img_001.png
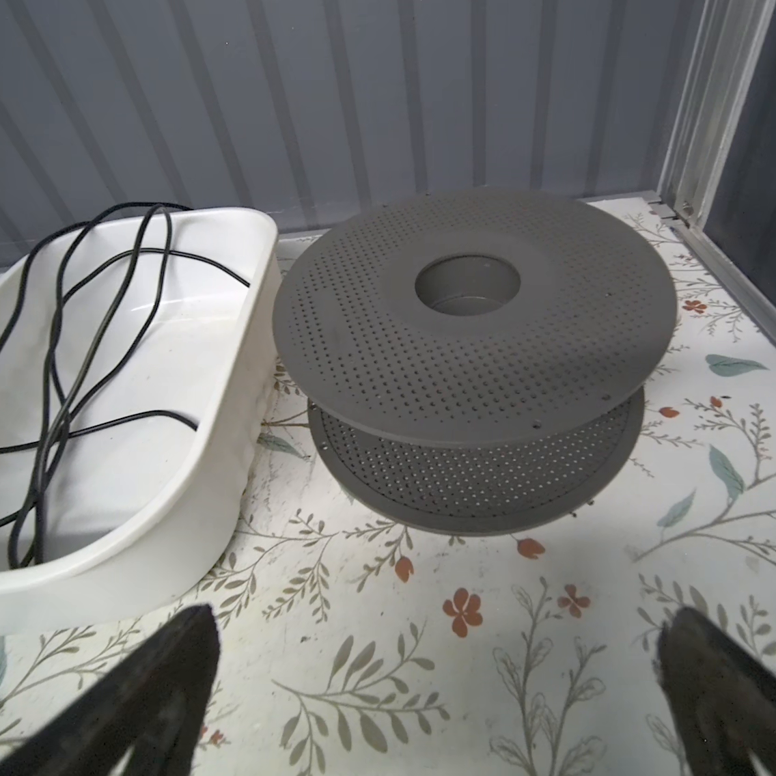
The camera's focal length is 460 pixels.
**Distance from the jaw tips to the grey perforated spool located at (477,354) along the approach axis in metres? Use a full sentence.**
Looking down the gripper's axis, the fingertips are behind the grey perforated spool located at (477,354) by 0.126 m.

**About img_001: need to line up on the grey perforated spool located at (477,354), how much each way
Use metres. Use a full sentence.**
You point straight at the grey perforated spool located at (477,354) after moving 0.018 m to the right and 0.000 m up.

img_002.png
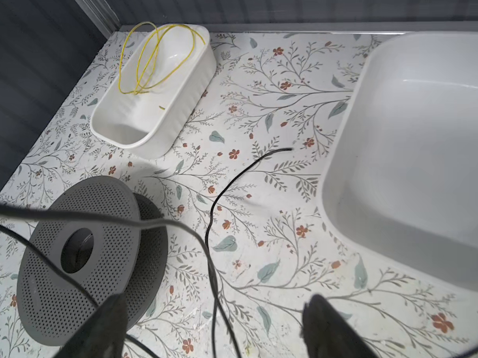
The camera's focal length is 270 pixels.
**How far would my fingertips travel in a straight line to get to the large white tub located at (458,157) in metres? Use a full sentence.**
Measured from the fingertips, the large white tub located at (458,157) is 0.326 m away.

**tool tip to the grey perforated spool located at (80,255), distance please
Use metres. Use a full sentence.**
From the fingertips, the distance to the grey perforated spool located at (80,255) comes to 0.335 m.

